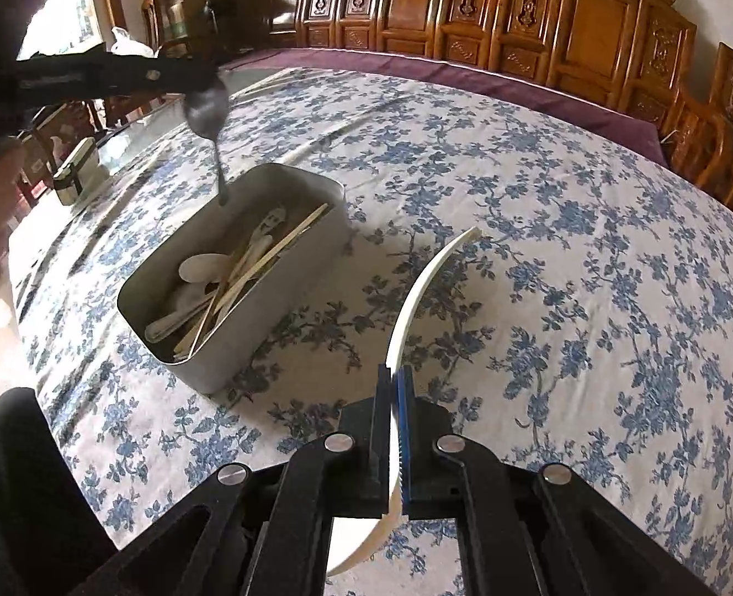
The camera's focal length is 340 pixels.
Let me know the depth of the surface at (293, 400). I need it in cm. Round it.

23 cm.

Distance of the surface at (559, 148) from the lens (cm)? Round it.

41 cm.

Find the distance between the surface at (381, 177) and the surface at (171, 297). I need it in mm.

262 mm.

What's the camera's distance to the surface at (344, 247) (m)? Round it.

0.31 m.

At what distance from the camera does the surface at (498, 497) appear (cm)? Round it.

6 cm.

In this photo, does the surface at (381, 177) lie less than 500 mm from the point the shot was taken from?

Yep.

